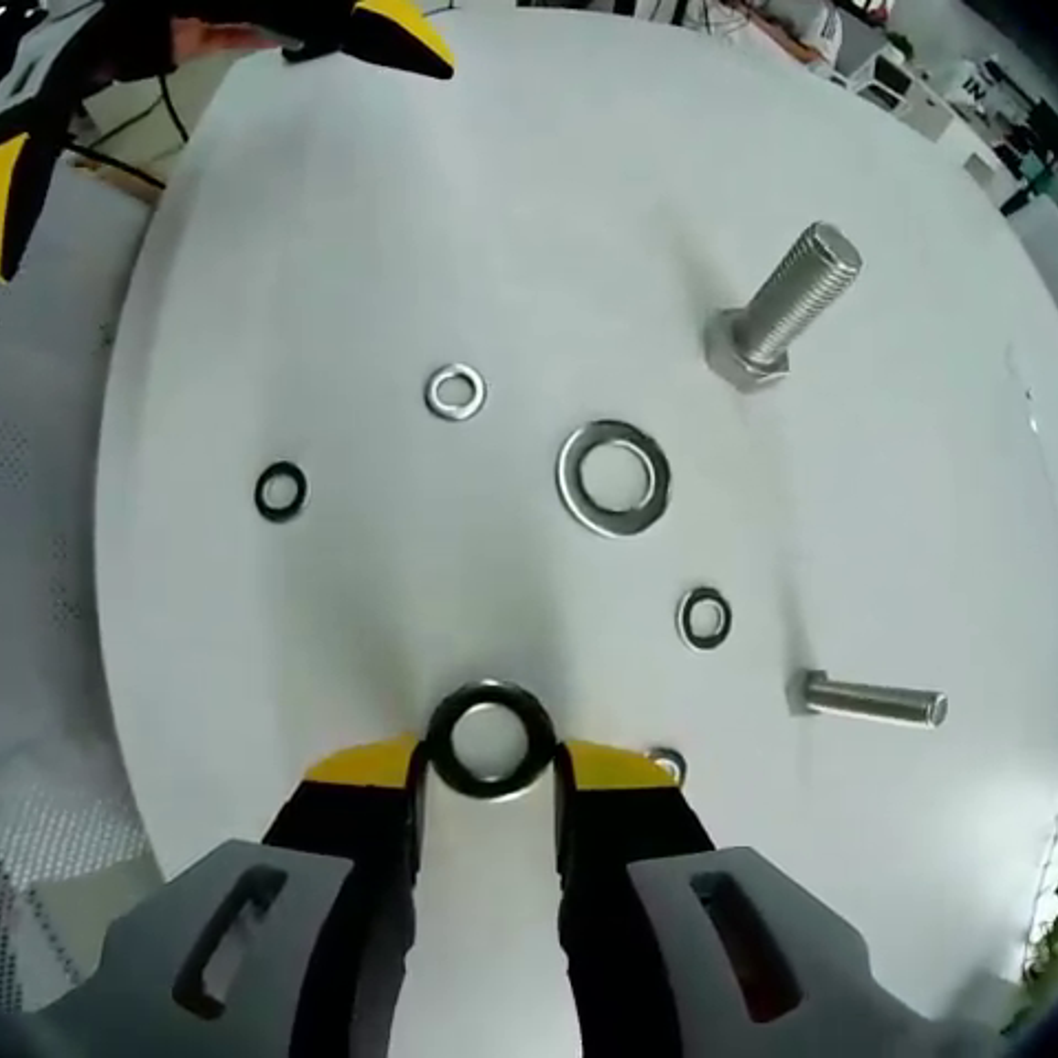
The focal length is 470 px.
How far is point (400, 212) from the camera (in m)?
0.155
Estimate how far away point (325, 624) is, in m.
0.129
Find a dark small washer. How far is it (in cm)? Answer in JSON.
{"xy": [261, 490], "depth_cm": 13.6}
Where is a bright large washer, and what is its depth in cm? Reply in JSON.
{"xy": [574, 479], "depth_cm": 13.3}
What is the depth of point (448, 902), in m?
0.113
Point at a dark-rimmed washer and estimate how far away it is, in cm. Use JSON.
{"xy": [488, 693], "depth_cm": 12.4}
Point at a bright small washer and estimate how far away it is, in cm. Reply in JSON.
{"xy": [455, 393], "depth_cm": 13.9}
